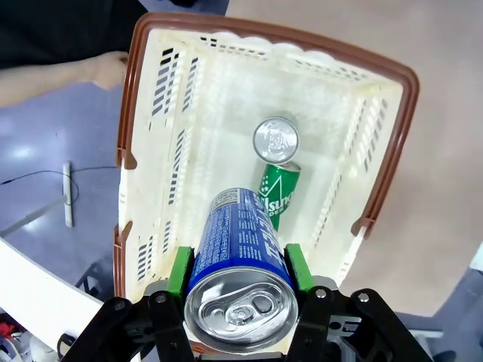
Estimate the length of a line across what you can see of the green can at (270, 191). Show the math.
Actual size: about 4.8 cm
Edges: (259, 188), (290, 199)
Apparent size = sqrt((290 - 259)^2 + (199 - 188)^2) = 33 px
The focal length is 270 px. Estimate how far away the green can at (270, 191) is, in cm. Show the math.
Depth = focal length * actual size / apparent size = 270 * 4.8 / 33 = 39.3 cm
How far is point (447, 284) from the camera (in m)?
0.429
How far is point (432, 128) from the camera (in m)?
0.357
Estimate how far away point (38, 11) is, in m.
0.297
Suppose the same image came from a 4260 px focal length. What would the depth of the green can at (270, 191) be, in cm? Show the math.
Depth = focal length * actual size / apparent size = 4260 * 4.8 / 33 = 619.6 cm
